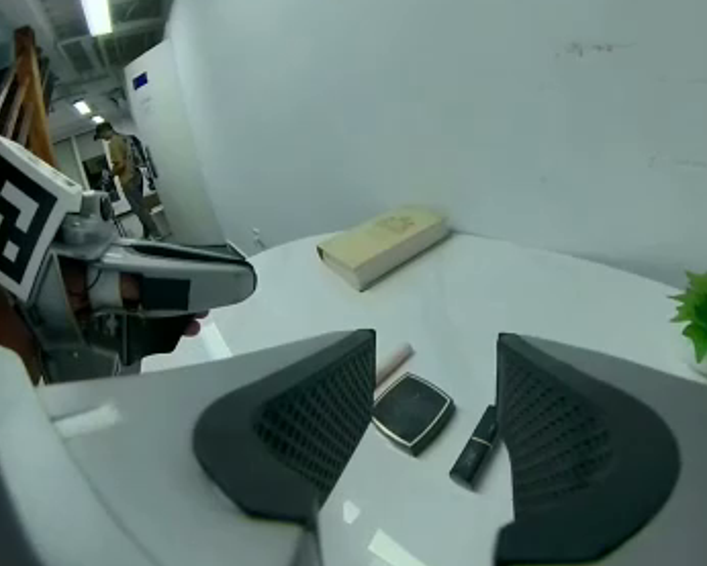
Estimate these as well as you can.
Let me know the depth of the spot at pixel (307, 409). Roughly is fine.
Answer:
about 82 millimetres
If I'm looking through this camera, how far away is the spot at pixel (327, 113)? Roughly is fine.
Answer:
about 750 millimetres
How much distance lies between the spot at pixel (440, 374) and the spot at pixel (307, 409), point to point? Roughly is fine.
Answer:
about 292 millimetres
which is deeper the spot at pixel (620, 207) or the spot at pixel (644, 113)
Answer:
the spot at pixel (620, 207)
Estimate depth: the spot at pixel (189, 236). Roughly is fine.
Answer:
about 3547 millimetres
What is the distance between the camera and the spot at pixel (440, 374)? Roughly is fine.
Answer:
about 345 millimetres
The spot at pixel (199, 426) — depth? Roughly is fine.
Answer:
about 60 millimetres
